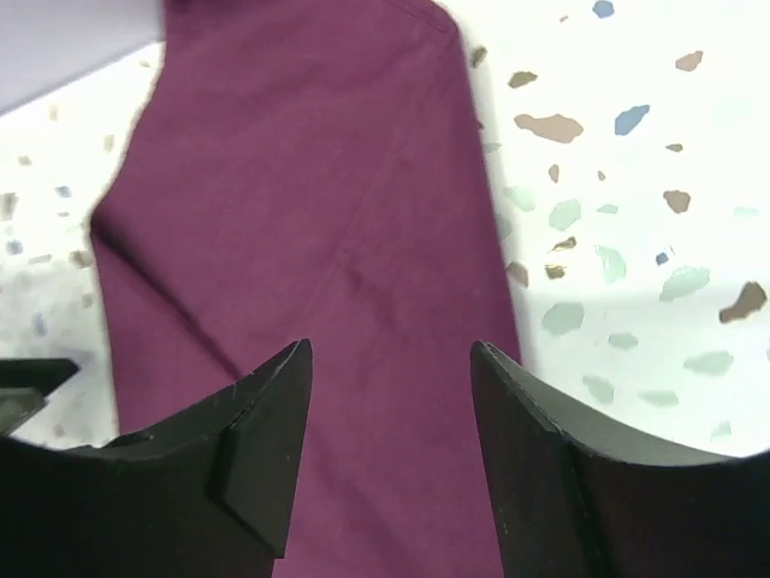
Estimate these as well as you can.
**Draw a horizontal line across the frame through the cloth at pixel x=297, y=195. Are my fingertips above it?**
no

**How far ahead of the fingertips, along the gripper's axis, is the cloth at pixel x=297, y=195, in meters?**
0.139

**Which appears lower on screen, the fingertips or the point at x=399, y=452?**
the point at x=399, y=452

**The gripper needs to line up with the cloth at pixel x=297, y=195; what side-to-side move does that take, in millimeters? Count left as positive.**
55

